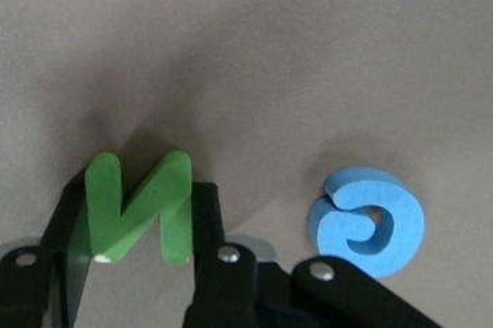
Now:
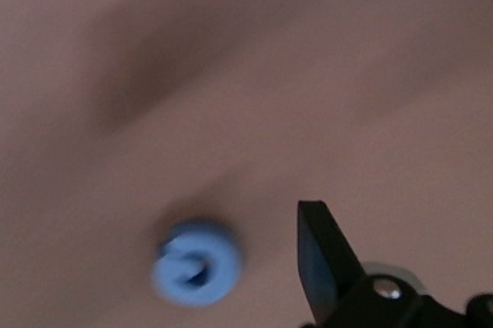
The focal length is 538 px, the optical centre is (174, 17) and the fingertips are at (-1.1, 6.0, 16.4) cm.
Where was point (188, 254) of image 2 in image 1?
[359, 207]
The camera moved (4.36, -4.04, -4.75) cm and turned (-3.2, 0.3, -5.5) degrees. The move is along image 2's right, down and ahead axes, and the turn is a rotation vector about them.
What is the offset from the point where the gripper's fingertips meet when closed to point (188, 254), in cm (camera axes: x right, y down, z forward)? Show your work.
In image 1: (359, 207)
Lens distortion: small
With the camera's turn undone = (359, 207) rotated by (3.2, -0.3, 5.5) degrees = (335, 190)
Shift in x = 335 − 188 = 147 px
Pixels from centre = 335 − 174 = 161 px
Depth = (focal length × move right − pixels from centre × move ahead) ÷ shift = (538 × 4.36 − 161 × (-4.75)) ÷ 147 = (2345.68 − (-764.75)) ÷ 147 = 3110.43 ÷ 147 = 21.2 cm
Right of the camera = (x − centre x) × depth ÷ focal length = (188 − 174) × 21.2 ÷ 538 = 0.6 cm
Down from the camera = (y − centre y) × depth ÷ focal length = (254 − 17) × 21.2 ÷ 538 = 9.3 cm
From the fingertips = (right, down, depth) − fingertips = (0.6, 9.3, 21.2) − (-1.1, 6.0, 16.4) = (1.7, 3.3, 4.8) cm
If I closed now, would that point be between the fingertips? no
